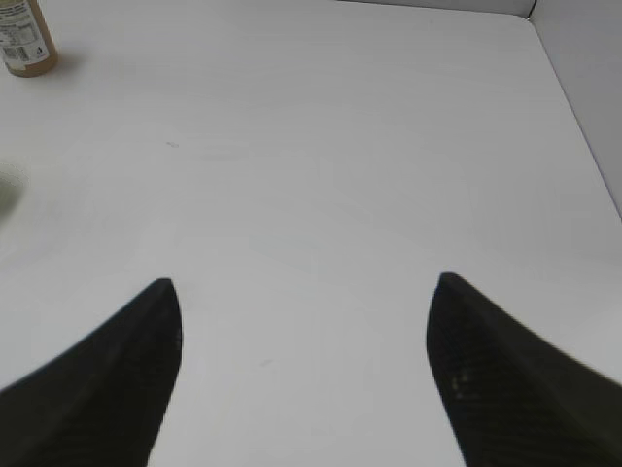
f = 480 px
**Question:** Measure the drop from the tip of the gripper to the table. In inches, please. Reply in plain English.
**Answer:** To bring its tips level with the table, the hand must descend 8.0 inches.

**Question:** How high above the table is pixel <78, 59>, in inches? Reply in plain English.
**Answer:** Measured up from the table, pixel <78, 59> is at 0.0 inches.

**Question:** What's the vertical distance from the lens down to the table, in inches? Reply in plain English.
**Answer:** The lens's height over the table is 12.4 inches.

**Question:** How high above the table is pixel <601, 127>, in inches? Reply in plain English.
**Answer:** Pixel <601, 127> is 0.9 inches above the table.

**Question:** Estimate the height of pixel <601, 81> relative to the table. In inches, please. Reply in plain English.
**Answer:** Measured up from the table, pixel <601, 81> is at 1.8 inches.

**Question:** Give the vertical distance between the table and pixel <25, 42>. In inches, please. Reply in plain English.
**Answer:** Relative to the table, the height of pixel <25, 42> is 1.5 inches.

